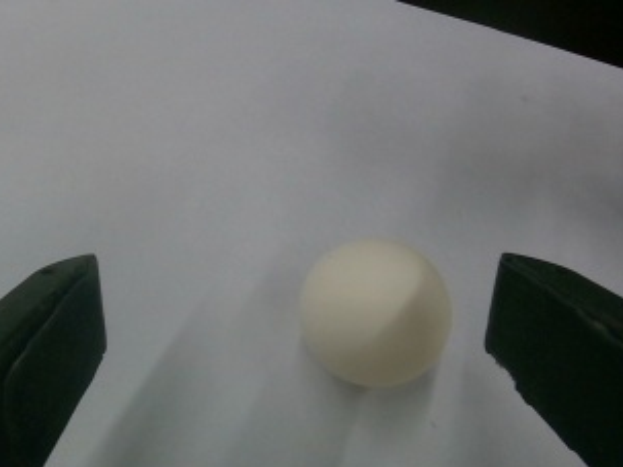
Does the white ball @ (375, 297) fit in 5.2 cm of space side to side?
yes
